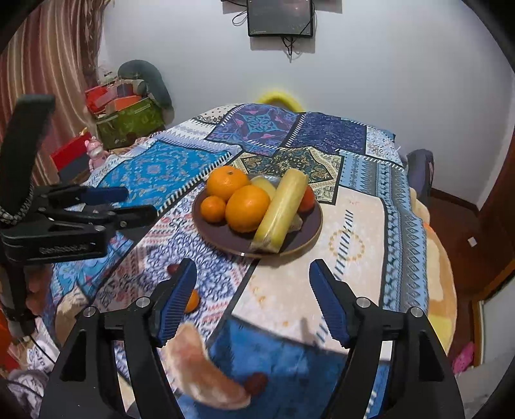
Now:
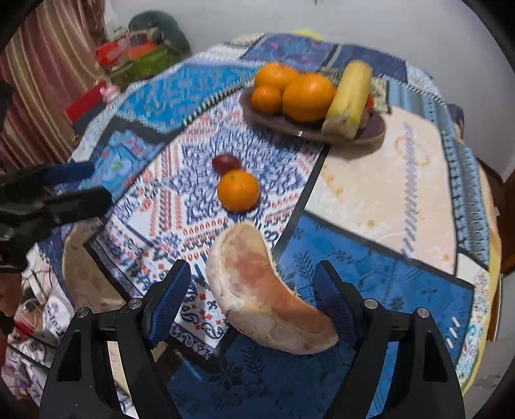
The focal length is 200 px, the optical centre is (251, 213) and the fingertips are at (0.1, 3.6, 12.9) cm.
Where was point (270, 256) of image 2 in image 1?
[204, 346]
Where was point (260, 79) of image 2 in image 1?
[209, 186]
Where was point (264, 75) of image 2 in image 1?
[212, 181]
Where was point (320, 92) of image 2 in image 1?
[253, 210]
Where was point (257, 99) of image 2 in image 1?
[205, 210]
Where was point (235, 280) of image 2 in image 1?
[177, 362]
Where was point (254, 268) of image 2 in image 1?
[190, 356]
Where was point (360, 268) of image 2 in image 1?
[273, 356]
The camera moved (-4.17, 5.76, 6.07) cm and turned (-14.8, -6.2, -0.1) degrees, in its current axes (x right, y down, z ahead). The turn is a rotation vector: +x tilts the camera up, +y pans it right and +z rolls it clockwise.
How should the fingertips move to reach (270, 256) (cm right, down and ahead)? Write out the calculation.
Same point in image 1: (204, 346)
Lens distortion: too large to triangulate
Depth ≈ 13.8 cm
Right of the camera = (x - centre x) · depth / focal length = (270 - 251) · 13.8 / 200 = 1.3 cm
Down from the camera = (y - centre y) · depth / focal length = (256 - 213) · 13.8 / 200 = 3.0 cm
From the fingertips = (right, down, depth) - fingertips = (1.3, 3.0, 13.8) - (0.1, 3.6, 12.9) = (1.2, -0.6, 0.9) cm
Would closing now pinch that exact spot? maybe
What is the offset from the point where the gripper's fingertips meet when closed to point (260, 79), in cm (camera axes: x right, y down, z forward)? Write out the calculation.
Same point in image 1: (209, 186)
Lens distortion: too large to triangulate
Depth ≈ 21.6 cm
Right of the camera ≈ 1.1 cm
Down from the camera ≈ -17.2 cm
From the fingertips = (right, down, depth) - fingertips = (1.1, -17.2, 21.6) - (0.1, 3.6, 12.9) = (1.0, -20.8, 8.7) cm
Would closing now pinch that exact spot? no
